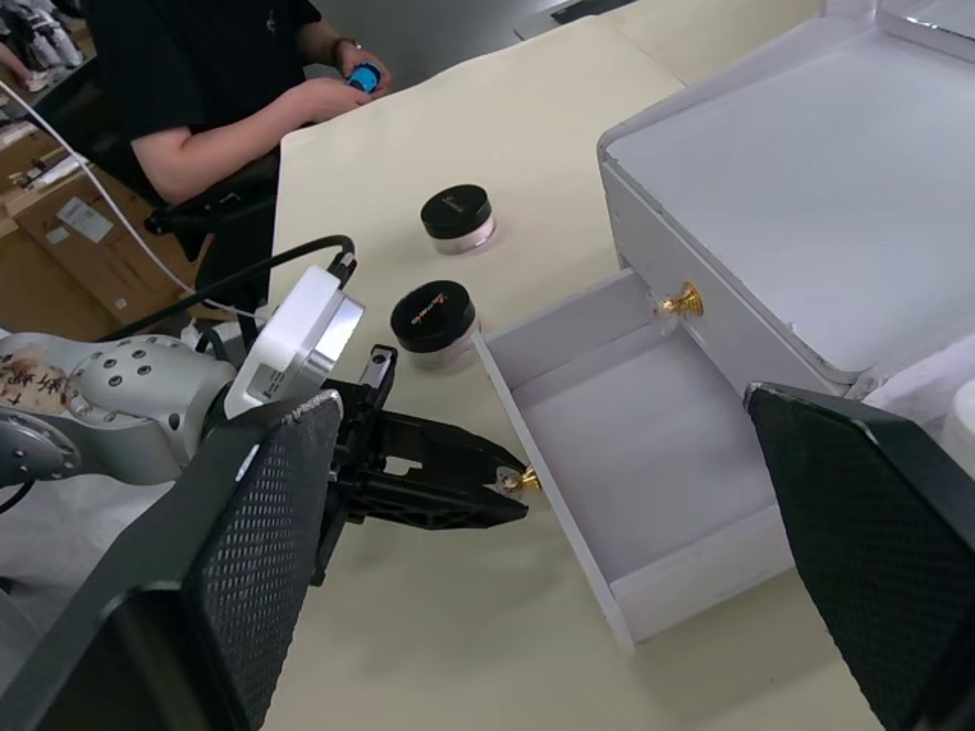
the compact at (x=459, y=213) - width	4.8 centimeters.
